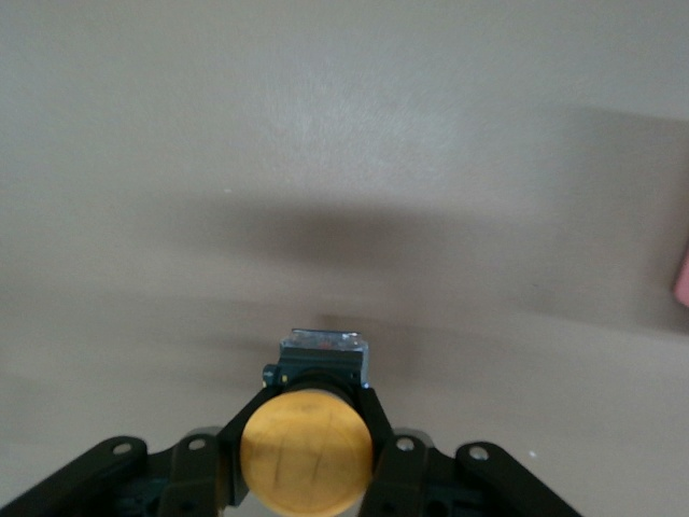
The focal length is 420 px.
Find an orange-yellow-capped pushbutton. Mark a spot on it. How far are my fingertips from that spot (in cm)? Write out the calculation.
Where the fingertips would meet: at (319, 411), depth ≈ 16.4 cm
Orange-yellow-capped pushbutton: at (307, 446), depth ≈ 11.4 cm
Forward = object depth - fingertip depth = 11.4 - 16.4 = -5.0 cm
Right of the fingertips ≈ 0.0 cm
Down from the fingertips ≈ -0.8 cm
Straight-line distance = √(forward² + right² + down²) = √((-5.0)² + 0.0² + (-0.8)²) = 5.1 cm
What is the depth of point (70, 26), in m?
0.21
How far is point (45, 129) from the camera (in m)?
0.22
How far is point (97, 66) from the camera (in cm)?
21.4
